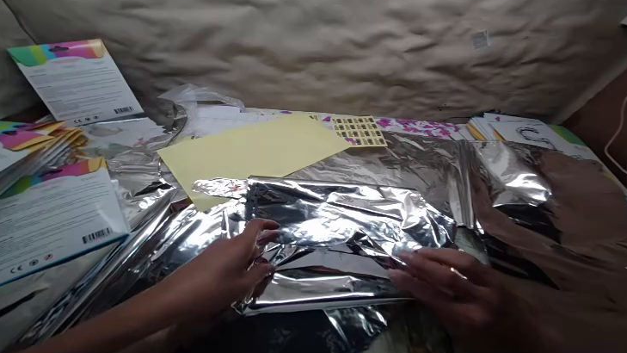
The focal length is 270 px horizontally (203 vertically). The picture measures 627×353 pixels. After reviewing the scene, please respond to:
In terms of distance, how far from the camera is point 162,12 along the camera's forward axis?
0.422 metres

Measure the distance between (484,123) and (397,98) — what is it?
22.1 centimetres

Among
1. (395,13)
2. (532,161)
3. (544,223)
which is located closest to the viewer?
(395,13)

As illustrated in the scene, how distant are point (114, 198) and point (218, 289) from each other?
261 millimetres

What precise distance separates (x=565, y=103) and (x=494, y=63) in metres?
0.288

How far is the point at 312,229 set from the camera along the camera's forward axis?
43.4cm

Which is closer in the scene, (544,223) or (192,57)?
(544,223)

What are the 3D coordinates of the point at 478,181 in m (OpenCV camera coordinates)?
(0.312, 0.012, 0.507)

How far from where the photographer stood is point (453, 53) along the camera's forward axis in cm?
45.9

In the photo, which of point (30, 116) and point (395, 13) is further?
point (30, 116)

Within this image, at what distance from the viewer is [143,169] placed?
487mm

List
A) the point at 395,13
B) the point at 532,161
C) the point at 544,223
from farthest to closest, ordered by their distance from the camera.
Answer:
1. the point at 532,161
2. the point at 544,223
3. the point at 395,13

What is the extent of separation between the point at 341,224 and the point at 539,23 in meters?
0.580

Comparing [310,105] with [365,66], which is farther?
[310,105]

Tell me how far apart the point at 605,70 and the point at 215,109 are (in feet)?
2.824

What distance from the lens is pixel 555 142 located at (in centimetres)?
54.7

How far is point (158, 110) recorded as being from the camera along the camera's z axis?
2.020 feet

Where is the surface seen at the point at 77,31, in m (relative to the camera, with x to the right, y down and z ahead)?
(-0.437, -0.351, 0.459)

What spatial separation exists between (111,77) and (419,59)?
61.9cm

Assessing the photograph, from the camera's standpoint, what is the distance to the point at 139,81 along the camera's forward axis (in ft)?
1.859

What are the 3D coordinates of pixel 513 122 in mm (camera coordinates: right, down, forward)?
(474, -164, 591)

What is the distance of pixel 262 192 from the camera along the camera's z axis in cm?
45.5

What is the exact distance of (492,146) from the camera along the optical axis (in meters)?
0.556
